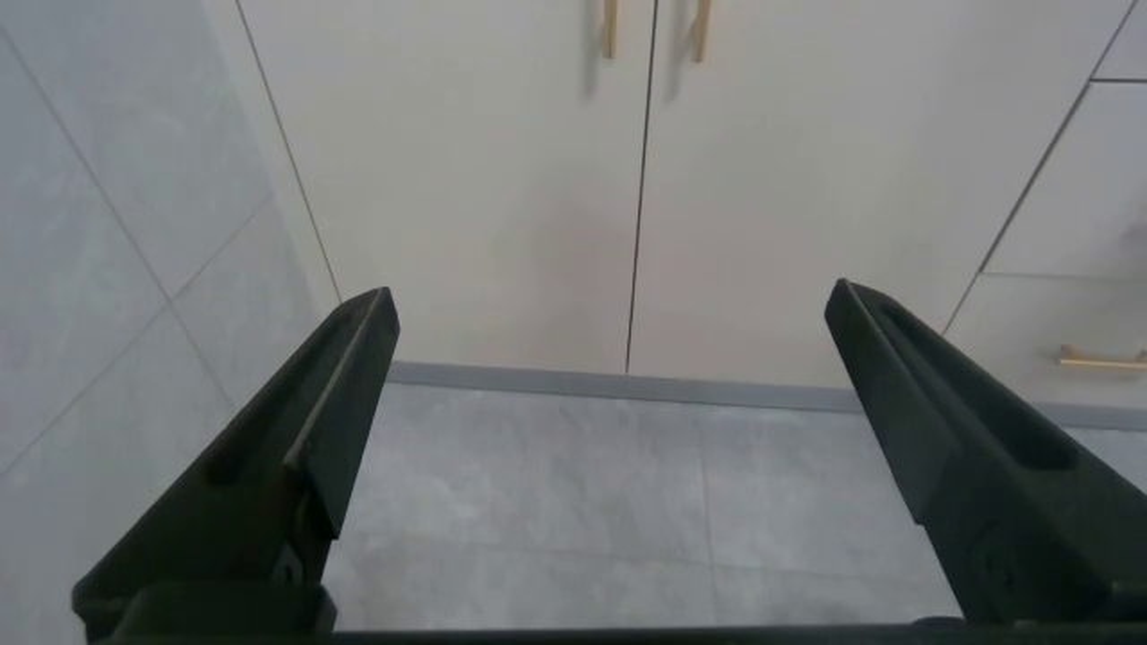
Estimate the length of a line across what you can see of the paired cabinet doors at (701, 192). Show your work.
Physical span ~ 81.7 cm
Edge pixels: (307, 192), (1018, 192)
Span in pixels = 1018 - 307 = 711 px
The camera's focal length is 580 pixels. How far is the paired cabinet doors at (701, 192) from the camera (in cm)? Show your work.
Depth = focal length * physical span / span in pixels = 580 * 81.7 / 711 = 66.6 cm
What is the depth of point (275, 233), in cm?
71.1
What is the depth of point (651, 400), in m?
1.013
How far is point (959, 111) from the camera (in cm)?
57.5
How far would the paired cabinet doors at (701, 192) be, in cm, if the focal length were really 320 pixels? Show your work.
Depth = focal length * physical span / span in pixels = 320 * 81.7 / 711 = 36.8 cm
